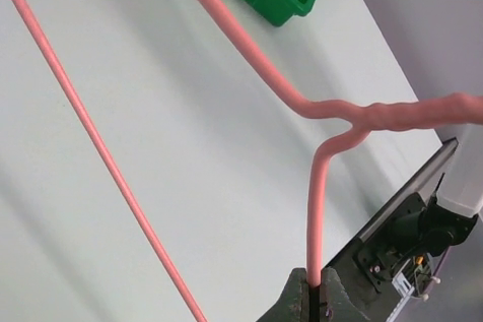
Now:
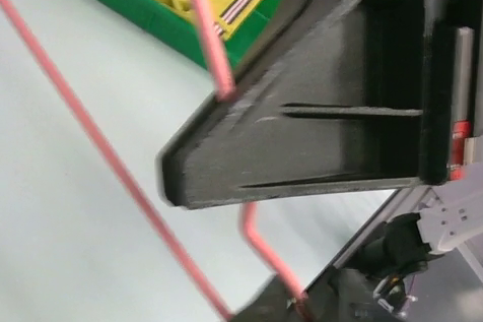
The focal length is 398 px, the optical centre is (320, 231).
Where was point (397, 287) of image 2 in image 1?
[421, 268]
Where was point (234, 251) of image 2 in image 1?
[255, 214]
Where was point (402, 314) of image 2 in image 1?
[425, 296]
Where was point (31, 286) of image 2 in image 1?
[18, 241]
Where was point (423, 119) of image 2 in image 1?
moved
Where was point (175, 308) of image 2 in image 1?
[185, 276]
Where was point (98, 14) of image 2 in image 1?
out of view
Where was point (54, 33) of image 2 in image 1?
out of view
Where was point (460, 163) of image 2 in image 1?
moved
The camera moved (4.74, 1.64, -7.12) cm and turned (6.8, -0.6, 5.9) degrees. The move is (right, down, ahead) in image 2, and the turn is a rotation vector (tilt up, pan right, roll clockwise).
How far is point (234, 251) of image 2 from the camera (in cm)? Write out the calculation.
Match in image 1: (255, 214)
Lens distortion: small
Without the rotation = (255, 214) rotated by (-6.8, 0.6, -5.9) degrees = (260, 268)
Disparity in x = 260 - 234 = 26 px
Pixels from centre = 260 - 320 = -60 px
Depth = (focal length * move right - pixels from centre * move ahead) / disparity = (398 * 4.74 - (-60) * (-7.12)) / 26 = (1886.52 - 427.2) / 26 = 1459.32 / 26 = 56.1 cm
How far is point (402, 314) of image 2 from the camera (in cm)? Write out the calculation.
Match in image 1: (425, 296)
Lens distortion: small
Without the rotation = (425, 296) rotated by (-6.8, 0.6, -5.9) degrees = (441, 334)
Disparity in x = 441 - 402 = 39 px
Pixels from centre = 441 - 320 = 121 px
Depth = (focal length * move right - pixels from centre * move ahead) / disparity = (398 * 4.74 - 121 * (-7.12)) / 39 = (1886.52 - (-861.52)) / 39 = 2748.04 / 39 = 70.5 cm
